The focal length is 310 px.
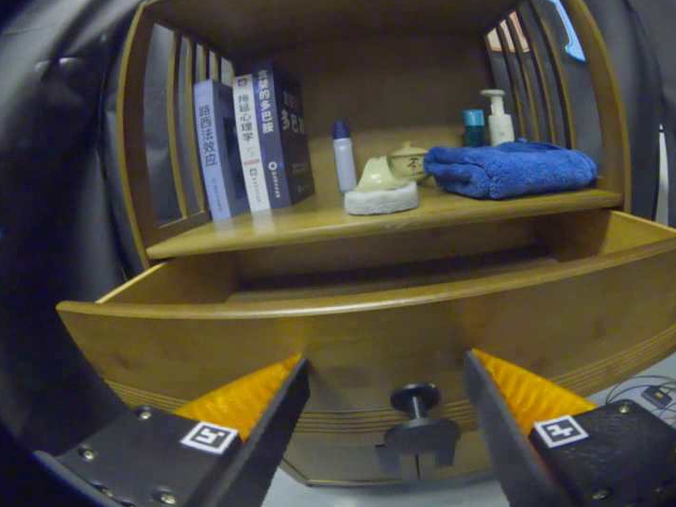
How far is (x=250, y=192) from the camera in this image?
0.461m

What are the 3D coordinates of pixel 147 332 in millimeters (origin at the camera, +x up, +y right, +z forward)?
(-56, -121, 160)

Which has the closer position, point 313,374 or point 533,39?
point 313,374

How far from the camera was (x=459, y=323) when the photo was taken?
0.135 metres

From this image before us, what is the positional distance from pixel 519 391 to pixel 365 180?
0.833 feet

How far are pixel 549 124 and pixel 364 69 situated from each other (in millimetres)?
375

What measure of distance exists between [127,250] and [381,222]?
0.623 meters

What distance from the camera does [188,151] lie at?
15.63 inches

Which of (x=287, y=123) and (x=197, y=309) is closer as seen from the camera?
(x=197, y=309)

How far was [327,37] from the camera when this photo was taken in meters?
0.469

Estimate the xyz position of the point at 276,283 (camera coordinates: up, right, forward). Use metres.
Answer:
(-0.052, -0.094, 0.457)

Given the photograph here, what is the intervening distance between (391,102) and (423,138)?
0.347 ft

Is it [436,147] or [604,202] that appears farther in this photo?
[436,147]

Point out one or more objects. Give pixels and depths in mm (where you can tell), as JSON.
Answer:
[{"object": "table", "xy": [304, 226], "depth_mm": 295}, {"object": "blue towel", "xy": [510, 169], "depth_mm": 256}, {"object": "drawer knob", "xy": [415, 402]}, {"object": "teal cap", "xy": [473, 127], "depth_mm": 456}]

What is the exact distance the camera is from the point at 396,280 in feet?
1.329

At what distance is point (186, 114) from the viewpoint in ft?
1.255

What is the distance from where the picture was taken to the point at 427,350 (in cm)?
14.1

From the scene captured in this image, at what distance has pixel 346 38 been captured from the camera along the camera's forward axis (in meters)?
0.481
